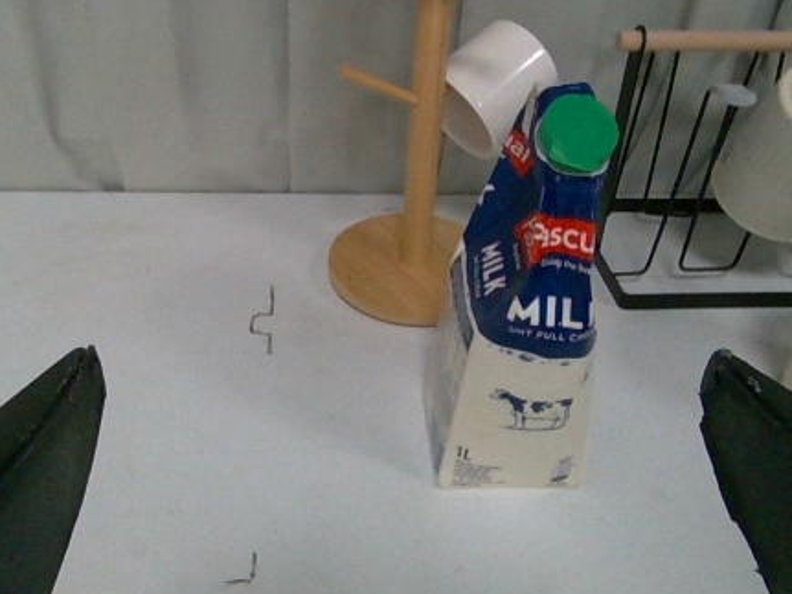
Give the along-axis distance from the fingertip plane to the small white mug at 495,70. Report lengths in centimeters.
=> 36.1 centimeters
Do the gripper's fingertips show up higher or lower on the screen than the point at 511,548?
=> Higher
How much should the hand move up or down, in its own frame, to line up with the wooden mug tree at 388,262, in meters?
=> Down: 0.233 meters
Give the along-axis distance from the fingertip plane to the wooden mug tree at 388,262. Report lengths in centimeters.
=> 35.7 centimeters
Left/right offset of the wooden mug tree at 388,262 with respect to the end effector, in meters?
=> Right: 0.040 meters
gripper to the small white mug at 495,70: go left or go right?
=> Right
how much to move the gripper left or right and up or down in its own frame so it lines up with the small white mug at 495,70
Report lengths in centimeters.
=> Right: 10.1 centimeters / down: 9.0 centimeters
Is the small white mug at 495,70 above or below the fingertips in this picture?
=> Above
